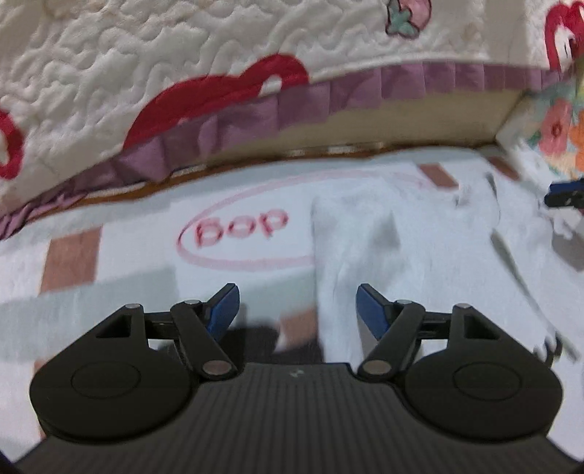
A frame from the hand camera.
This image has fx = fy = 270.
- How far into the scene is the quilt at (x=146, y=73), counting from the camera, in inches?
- 7.3in
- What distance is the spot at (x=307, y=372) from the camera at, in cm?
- 6.2cm
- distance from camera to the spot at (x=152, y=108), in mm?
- 211mm
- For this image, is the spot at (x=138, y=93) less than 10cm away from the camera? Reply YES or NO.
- NO
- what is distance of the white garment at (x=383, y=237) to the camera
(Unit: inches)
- 9.2in
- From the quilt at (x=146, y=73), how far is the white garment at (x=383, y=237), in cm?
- 26.0cm
